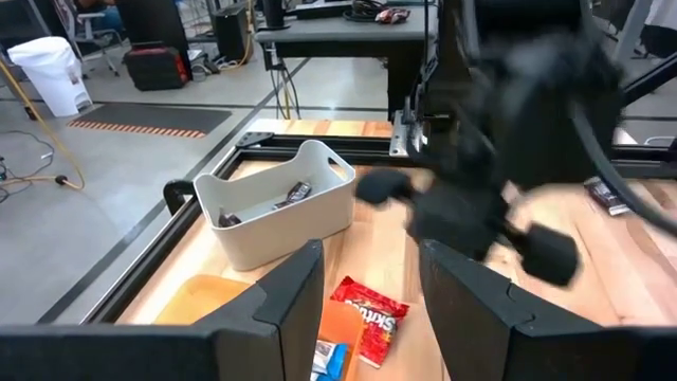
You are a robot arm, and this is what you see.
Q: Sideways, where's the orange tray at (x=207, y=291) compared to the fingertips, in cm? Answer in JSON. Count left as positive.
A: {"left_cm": 14.6}
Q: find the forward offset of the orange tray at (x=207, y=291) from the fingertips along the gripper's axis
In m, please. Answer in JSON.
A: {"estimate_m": 0.193}
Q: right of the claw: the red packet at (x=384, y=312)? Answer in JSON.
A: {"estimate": true}
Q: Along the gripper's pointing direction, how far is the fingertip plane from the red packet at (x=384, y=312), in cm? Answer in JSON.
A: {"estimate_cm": 20.8}
